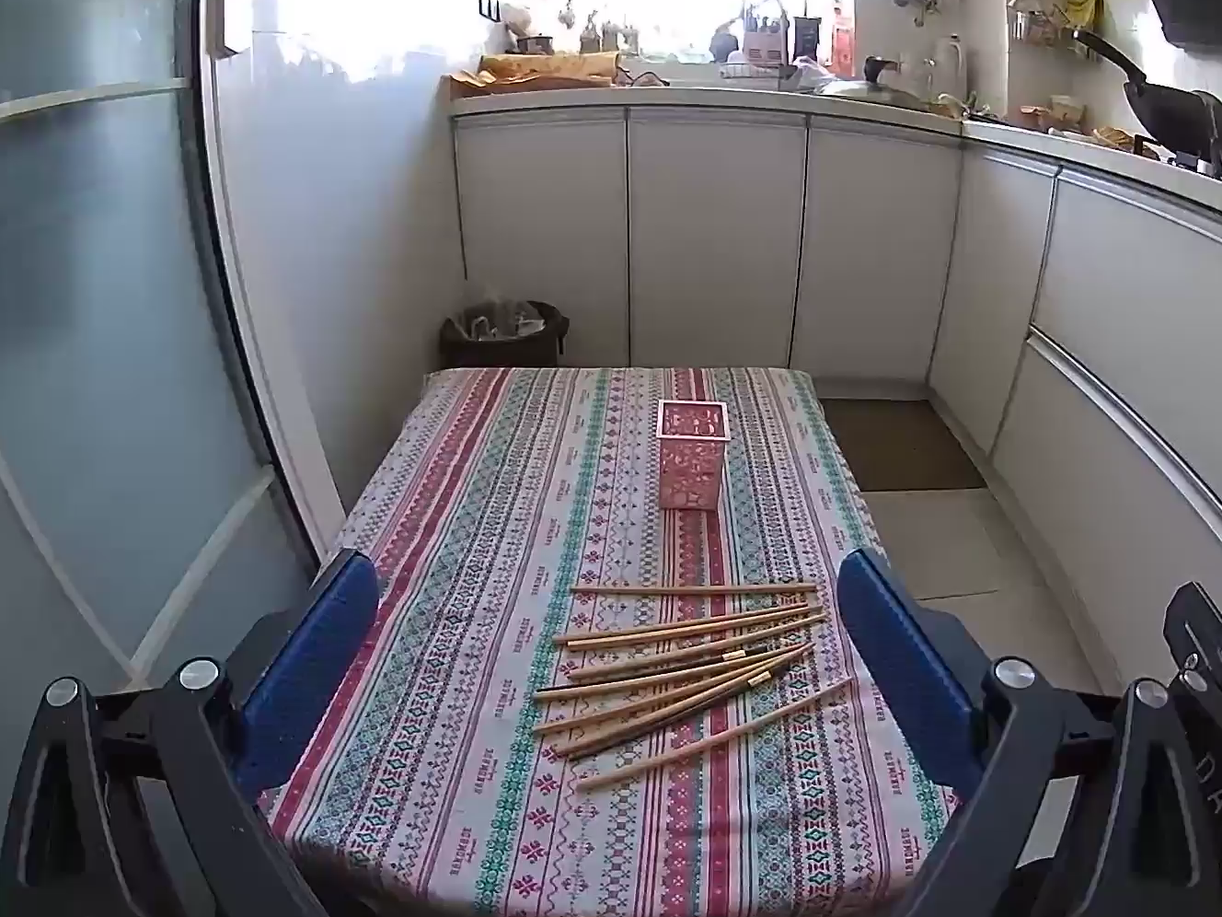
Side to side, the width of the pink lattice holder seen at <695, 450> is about 6.8 cm.
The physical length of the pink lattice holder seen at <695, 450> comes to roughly 12.1 cm.
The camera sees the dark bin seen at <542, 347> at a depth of 115.7 cm.
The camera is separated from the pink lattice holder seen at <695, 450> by 58.5 cm.
